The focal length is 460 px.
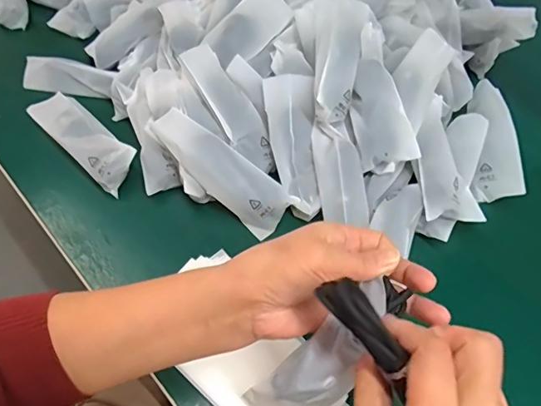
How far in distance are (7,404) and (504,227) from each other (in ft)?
1.536

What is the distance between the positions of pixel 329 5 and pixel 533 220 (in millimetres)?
304

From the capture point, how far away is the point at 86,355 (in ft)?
0.968

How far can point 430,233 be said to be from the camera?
460 mm

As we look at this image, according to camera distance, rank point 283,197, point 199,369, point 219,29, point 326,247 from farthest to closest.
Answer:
point 219,29
point 283,197
point 199,369
point 326,247

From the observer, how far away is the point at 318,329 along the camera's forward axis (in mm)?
310

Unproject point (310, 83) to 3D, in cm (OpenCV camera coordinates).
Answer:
(4.1, -12.2, 47.6)

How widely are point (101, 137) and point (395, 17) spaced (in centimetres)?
36.2

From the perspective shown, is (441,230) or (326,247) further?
(441,230)

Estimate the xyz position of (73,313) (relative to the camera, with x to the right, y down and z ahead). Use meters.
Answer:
(-0.132, 0.074, 0.304)

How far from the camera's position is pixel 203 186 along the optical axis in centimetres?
45.3

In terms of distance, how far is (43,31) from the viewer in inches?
24.49

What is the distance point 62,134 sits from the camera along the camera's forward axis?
49.7 centimetres

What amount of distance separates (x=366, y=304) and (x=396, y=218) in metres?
0.232

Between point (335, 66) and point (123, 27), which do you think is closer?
point (335, 66)

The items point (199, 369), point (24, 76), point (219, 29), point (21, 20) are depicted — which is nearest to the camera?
point (199, 369)

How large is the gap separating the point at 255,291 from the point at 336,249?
0.058 m

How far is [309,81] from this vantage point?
1.561 feet

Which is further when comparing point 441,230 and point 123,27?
point 123,27

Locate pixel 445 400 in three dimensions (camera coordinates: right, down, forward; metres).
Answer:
(0.084, 0.095, 0.227)

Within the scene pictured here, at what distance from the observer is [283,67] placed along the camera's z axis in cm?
48.9

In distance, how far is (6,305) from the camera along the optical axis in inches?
12.60

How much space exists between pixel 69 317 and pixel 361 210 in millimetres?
280
